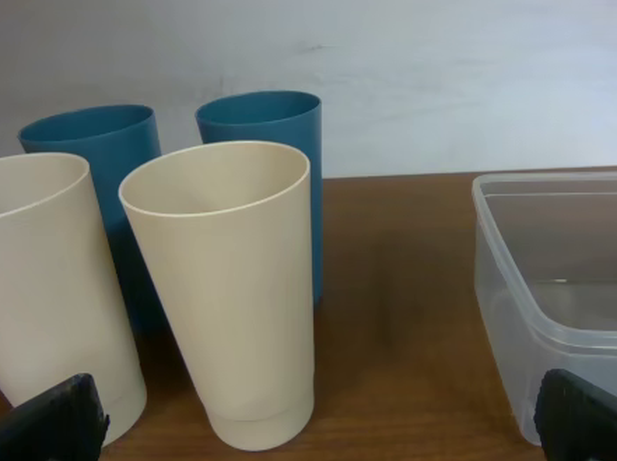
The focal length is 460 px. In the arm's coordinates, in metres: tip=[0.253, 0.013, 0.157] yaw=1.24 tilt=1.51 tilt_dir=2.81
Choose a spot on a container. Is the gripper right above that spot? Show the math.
Container: pixel (577, 232)
Where the gripper would land: below the picture
Error right in the picture ≈ 0.199 m
Error up in the picture ≈ 0.253 m
Picture right, in the arm's axes = (cos(yaw), sin(yaw)) = (cos(1.24), sin(1.24)) = (0.325, 0.946)
Picture up, in the arm's axes = (-sin(yaw), cos(yaw)) = (-0.946, 0.325)
Move = error right · picture right + error up · picture up = 0.199 · (0.325, 0.946) + 0.253 · (-0.946, 0.325) = (-0.175, 0.270) m
New position = tip + move = (0.253, 0.013) + (-0.175, 0.270) = (0.078, 0.283) m
Length of the move = √((-0.175)² + 0.270²) = 0.322 m
Lined up (within 0.02 m)? 0.322 ≥ 0.02, so no
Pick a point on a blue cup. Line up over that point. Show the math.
Blue cup: pixel (107, 134)
Where the gripper would land: below the picture
Error right in the picture ≈ -0.136 m
Error up in the picture ≈ 0.210 m
Picture right, in the arm's axes = (cos(yaw), sin(yaw)) = (cos(1.24), sin(1.24)) = (0.325, 0.946)
Picture up, in the arm's axes = (-sin(yaw), cos(yaw)) = (-0.946, 0.325)
Move = error right · picture right + error up · picture up = -0.136 · (0.325, 0.946) + 0.210 · (-0.946, 0.325) = (-0.243, -0.060) m
New position = tip + move = (0.253, 0.013) + (-0.243, -0.060) = (0.010, -0.047) m
Length of the move = √((-0.243)² + (-0.060)²) = 0.250 m
Lined up already (within 0.02 m)? 0.250 ≥ 0.02, so no
